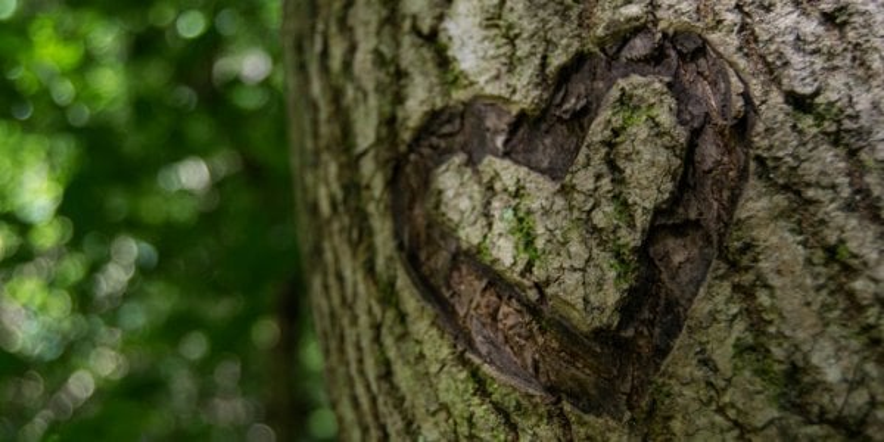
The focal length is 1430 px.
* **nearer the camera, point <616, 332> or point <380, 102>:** point <616, 332>
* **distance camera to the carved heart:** 0.59 meters
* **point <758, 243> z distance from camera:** 0.55 meters
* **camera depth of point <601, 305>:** 0.58 meters
